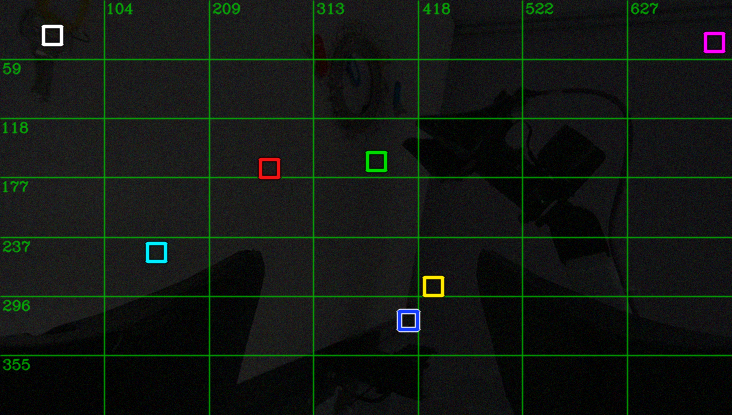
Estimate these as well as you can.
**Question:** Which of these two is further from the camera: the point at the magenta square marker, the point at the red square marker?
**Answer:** The point at the magenta square marker.

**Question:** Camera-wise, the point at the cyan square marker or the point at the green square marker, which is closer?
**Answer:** The point at the cyan square marker.

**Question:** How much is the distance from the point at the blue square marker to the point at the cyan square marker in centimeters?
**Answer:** About 69.9 cm.

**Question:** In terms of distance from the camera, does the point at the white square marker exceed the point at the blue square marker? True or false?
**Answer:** False.

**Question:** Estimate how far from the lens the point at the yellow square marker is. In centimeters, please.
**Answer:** About 94.0 cm.

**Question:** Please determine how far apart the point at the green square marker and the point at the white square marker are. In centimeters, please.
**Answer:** About 48.0 cm.

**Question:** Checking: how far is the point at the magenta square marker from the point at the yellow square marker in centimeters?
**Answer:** About 75.6 cm.

